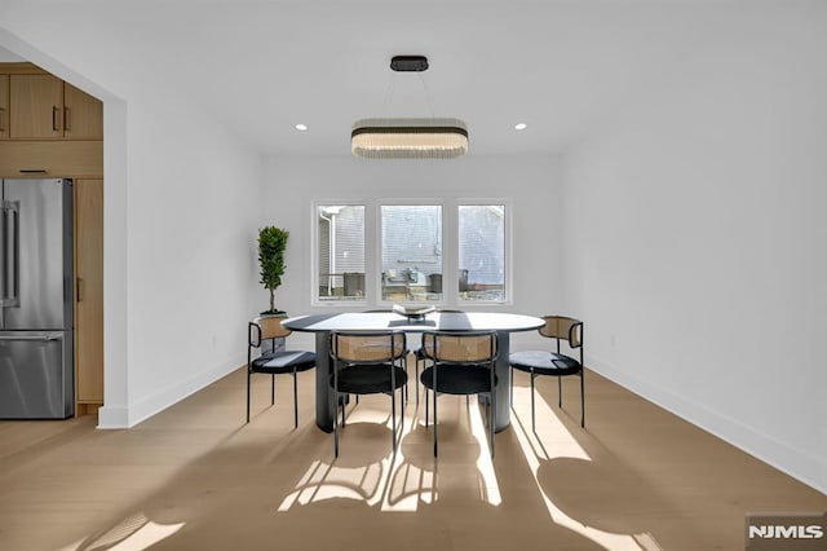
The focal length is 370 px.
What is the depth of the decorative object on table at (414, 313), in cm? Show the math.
Edges: (392, 310), (435, 311)
Real span ≈ 36.6 cm
Span in pixels = √((435 - 392)² + (311 - 310)²) = 43 px
Depth = focal length · real span / span in pixels = 370 · 36.6 / 43 = 314.9 cm
